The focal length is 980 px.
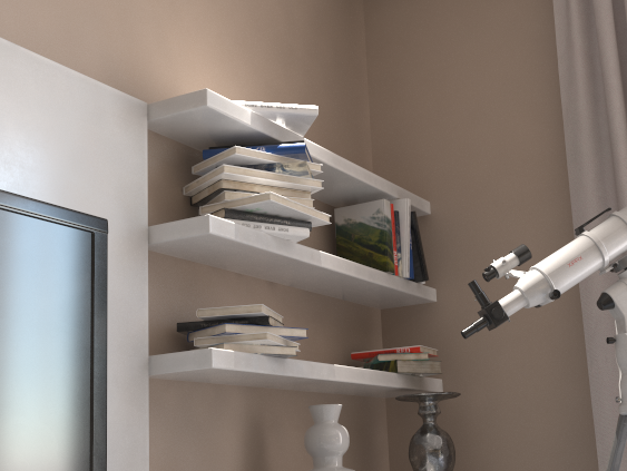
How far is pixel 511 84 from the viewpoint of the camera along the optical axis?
3511 millimetres

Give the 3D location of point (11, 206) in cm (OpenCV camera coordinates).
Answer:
(-58, -5, 194)

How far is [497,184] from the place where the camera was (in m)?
3.47

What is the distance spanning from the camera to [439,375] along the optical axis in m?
3.45

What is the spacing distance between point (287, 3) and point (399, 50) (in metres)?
0.58

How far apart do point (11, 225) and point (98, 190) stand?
0.44 metres

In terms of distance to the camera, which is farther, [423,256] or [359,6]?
[359,6]

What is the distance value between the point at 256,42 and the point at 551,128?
107 cm

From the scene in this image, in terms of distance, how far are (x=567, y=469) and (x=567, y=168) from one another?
1020 millimetres

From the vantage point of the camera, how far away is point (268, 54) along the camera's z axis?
3.23 meters

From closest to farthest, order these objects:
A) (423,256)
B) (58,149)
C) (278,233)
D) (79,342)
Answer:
(79,342) → (58,149) → (278,233) → (423,256)

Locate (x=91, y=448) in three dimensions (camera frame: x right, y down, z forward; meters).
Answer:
(-0.45, 0.43, 2.01)

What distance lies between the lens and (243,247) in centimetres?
256

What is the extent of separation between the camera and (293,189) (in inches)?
106

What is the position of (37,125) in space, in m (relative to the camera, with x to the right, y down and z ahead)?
(-0.61, -0.24, 2.23)

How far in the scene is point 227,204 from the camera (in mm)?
2593

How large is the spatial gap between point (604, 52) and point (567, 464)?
137 centimetres

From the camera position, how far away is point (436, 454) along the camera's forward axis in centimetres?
307

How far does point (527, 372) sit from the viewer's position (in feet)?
10.8

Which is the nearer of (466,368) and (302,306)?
(302,306)

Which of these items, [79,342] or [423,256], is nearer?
[79,342]

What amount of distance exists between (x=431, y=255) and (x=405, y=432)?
64cm

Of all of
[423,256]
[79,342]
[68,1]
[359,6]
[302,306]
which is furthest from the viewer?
[359,6]
